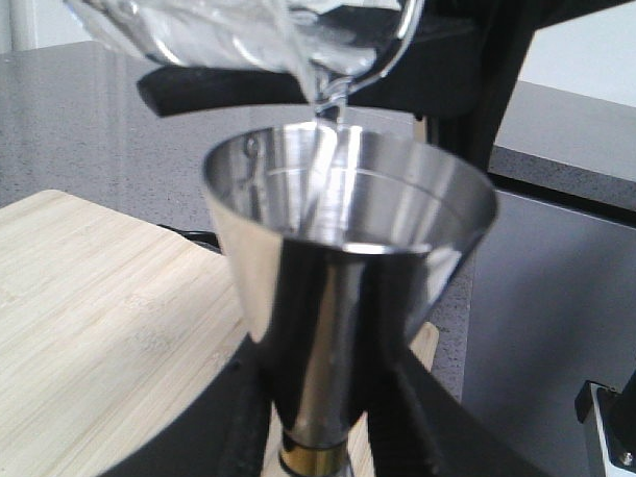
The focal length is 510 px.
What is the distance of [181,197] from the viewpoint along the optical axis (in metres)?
0.422

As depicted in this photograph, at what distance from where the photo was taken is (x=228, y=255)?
7.5cm

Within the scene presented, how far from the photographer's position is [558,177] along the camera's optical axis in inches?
25.46

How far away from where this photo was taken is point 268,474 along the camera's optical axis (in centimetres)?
11.4

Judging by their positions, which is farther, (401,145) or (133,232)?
(133,232)

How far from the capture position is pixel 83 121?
525mm

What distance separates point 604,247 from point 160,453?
2.292ft

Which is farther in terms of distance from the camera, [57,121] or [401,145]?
[57,121]

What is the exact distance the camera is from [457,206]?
0.289 feet

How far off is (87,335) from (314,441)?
18.7 cm

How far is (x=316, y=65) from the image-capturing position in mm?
100

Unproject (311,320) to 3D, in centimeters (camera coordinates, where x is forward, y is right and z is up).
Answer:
(7.0, -0.1, -1.1)

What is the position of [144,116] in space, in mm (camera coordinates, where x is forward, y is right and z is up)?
(570, -192, 136)

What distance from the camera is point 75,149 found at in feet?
1.523

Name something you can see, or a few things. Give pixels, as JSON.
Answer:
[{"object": "clear glass beaker", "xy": [241, 27]}, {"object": "gold band", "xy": [315, 463]}, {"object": "thin clear stream", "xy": [333, 105]}]

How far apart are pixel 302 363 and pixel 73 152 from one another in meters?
0.446

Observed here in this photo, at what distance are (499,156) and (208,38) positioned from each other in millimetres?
623

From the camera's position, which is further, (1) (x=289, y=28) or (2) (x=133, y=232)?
(2) (x=133, y=232)
